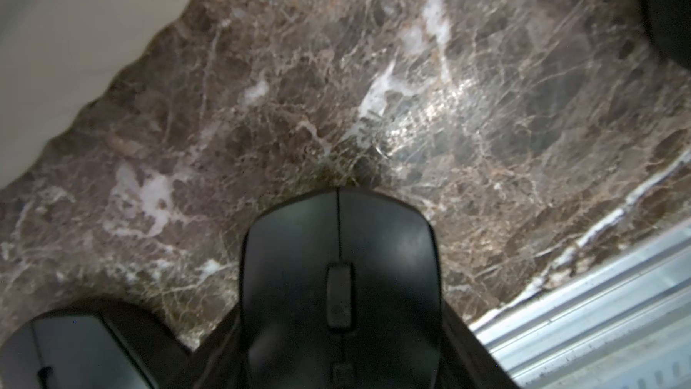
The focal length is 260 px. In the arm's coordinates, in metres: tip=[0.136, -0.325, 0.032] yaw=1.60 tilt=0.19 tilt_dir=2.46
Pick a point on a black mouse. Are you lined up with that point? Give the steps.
Black mouse: at (98, 345)
Where the gripper would land: (337, 268)
Gap right in the image ~ -0.091 m
Gap up in the image ~ -0.015 m
Image right, in the arm's axes = (cos(yaw), sin(yaw)) = (cos(1.60), sin(1.60)) = (-0.029, 1.000)
Image up, in the arm's axes = (-sin(yaw), cos(yaw)) = (-1.000, -0.029)
Move = gap right * image right + gap up * image up = -0.091 * (-0.029, 1.000) + (-0.015) * (-1.000, -0.029) = (0.018, -0.091) m
New position = tip + move = (0.136, -0.325) + (0.018, -0.091) = (0.154, -0.416) m
Length of the move = sqrt(0.018**2 + (-0.091)**2) = 0.093 m
Lined up (within 0.02 m)? 0.093 >= 0.02, so no
